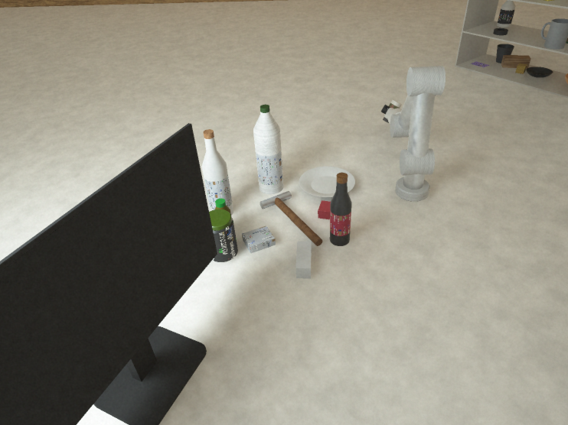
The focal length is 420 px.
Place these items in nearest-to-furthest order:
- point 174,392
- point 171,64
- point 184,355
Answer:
1. point 174,392
2. point 184,355
3. point 171,64

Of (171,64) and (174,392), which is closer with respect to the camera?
(174,392)

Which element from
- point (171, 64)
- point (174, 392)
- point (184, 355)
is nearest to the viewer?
point (174, 392)

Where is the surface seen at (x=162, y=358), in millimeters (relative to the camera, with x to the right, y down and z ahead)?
(-279, 335, 972)

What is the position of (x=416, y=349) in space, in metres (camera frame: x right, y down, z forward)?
(0.303, 0.313, 0.970)

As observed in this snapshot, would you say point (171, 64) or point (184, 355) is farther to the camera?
point (171, 64)

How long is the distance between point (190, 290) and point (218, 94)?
1.383 m

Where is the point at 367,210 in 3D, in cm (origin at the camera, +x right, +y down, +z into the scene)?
(27.2, -0.7, 138.3)

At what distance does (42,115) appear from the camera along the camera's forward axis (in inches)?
84.22

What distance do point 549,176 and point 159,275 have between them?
136.0cm

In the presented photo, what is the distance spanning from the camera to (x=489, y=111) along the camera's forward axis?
191.0 centimetres

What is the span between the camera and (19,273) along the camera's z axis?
58.2 cm

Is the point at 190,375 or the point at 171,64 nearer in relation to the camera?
the point at 190,375

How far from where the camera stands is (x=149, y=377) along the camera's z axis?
36.79 inches

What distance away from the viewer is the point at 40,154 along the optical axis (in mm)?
1807

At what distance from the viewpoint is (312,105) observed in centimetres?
205.6

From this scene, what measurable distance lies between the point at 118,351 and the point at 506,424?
2.518 feet

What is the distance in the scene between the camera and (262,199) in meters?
1.462

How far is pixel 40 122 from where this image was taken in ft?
6.776

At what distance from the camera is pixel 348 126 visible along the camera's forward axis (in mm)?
1863

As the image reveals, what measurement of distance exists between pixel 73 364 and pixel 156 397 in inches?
9.51

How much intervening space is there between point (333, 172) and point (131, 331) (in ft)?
3.107

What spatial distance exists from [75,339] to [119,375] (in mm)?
282
